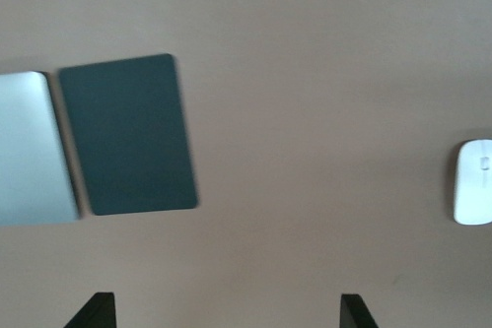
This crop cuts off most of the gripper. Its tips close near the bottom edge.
1. In gripper coordinates, how is the white mouse offset from the fingertips?
Head 11.5 inches right, 0.6 inches up and 11.9 inches forward.
